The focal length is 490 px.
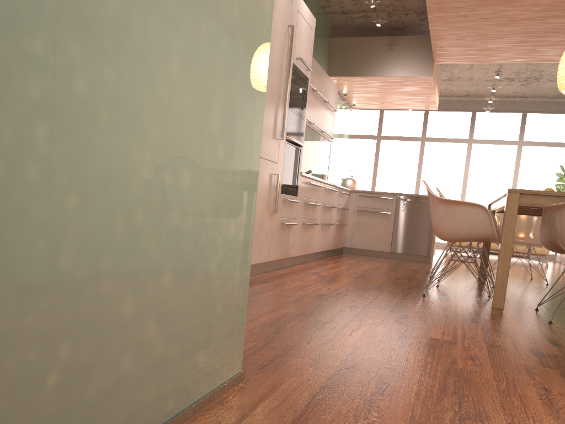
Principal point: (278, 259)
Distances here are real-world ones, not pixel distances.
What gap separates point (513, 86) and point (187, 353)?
10553 mm

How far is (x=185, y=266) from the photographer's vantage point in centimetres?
110

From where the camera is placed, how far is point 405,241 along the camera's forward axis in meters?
6.55

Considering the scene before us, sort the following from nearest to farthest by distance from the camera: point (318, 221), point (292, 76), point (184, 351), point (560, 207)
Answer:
point (184, 351) < point (560, 207) < point (292, 76) < point (318, 221)

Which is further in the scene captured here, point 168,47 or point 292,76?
point 292,76

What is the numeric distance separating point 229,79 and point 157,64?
1.01ft

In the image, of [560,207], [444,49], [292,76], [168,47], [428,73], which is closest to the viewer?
[168,47]

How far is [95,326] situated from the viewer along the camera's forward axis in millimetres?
842

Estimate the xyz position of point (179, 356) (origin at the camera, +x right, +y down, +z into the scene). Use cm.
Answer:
(-23, 23, 113)

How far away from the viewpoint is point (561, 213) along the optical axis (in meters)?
2.98

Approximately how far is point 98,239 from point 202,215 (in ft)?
1.18

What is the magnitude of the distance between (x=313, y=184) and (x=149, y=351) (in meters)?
4.00

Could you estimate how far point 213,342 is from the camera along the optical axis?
1.29 metres

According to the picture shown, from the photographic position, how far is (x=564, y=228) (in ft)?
9.78

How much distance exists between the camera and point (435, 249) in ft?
22.5

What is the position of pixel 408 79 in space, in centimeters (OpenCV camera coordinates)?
(192, -267, 721)

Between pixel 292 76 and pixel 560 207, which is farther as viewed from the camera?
pixel 292 76

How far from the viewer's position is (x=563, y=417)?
56.6 inches

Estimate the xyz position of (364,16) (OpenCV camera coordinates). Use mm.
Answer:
(1236, -3497, 7026)

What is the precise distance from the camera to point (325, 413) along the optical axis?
131cm

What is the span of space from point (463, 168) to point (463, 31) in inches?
225

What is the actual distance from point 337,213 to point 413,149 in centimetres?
601

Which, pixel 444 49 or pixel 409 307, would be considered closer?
pixel 409 307
